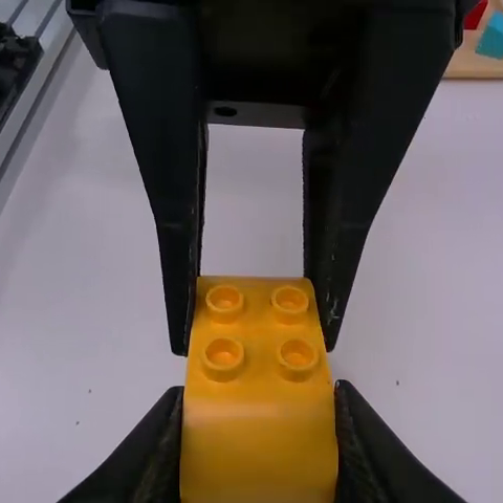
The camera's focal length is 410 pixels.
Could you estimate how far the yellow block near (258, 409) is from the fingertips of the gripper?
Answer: 0.011 m
